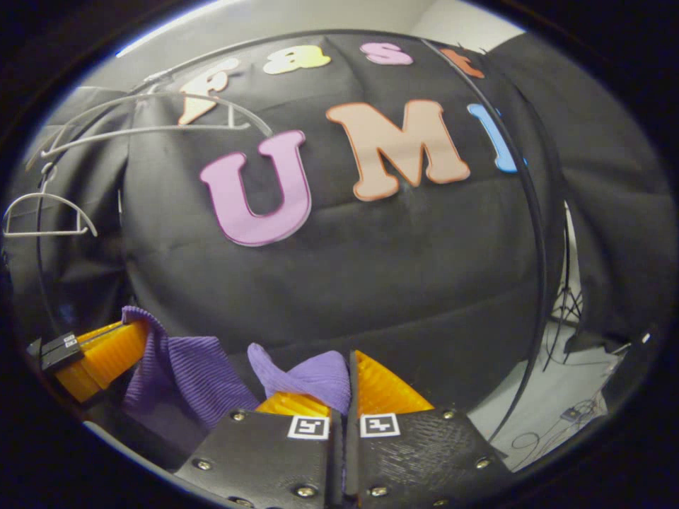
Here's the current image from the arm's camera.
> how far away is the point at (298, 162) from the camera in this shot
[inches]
Approx. 20.3in
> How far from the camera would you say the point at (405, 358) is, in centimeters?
Approx. 55.2cm
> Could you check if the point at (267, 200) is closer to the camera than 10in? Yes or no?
No
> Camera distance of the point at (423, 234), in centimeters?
Approx. 53.8cm
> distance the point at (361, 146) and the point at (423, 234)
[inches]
Approx. 11.6in
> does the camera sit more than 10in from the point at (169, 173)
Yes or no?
Yes
